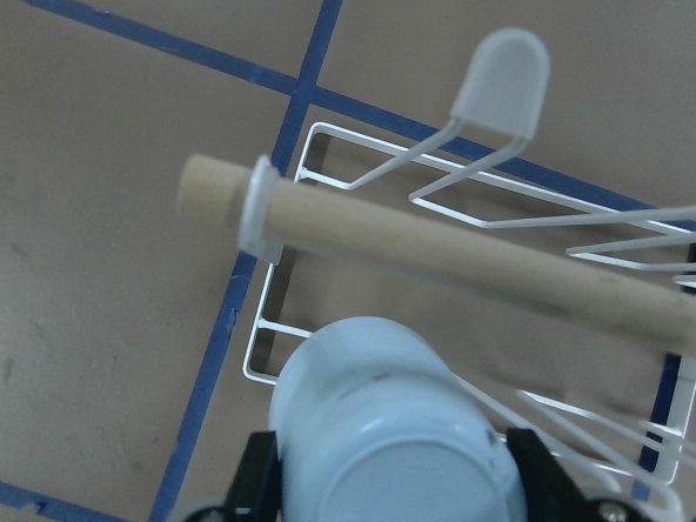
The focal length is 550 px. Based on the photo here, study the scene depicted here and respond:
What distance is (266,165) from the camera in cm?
10.9

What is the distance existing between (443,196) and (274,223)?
19.1 centimetres

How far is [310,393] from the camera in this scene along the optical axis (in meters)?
0.154

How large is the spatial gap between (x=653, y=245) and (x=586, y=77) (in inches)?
3.86

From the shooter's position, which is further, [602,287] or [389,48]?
[389,48]

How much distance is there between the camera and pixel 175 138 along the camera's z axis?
278 mm

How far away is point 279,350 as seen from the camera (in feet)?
0.908

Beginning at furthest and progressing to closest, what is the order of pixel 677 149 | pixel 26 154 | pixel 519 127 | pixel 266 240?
pixel 677 149, pixel 26 154, pixel 519 127, pixel 266 240

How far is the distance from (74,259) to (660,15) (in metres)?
0.338

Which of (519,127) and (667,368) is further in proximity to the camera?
(667,368)

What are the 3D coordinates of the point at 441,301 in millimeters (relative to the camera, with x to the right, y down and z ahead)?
(49, 21, 284)

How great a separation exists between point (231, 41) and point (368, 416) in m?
0.226

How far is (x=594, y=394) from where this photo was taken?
0.287m

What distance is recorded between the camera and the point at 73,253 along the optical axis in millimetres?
272

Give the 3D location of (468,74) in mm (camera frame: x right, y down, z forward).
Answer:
(64, -99, 290)

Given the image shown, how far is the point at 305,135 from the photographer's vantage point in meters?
0.282

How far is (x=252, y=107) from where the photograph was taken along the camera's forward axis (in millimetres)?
281

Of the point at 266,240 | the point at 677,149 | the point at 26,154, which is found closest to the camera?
the point at 266,240

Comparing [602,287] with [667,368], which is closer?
[602,287]

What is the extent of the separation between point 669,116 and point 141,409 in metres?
0.318

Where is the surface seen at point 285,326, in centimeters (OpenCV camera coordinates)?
(-3.1, 3.2, 27.0)

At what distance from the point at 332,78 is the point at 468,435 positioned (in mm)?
212

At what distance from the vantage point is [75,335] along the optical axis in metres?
0.271
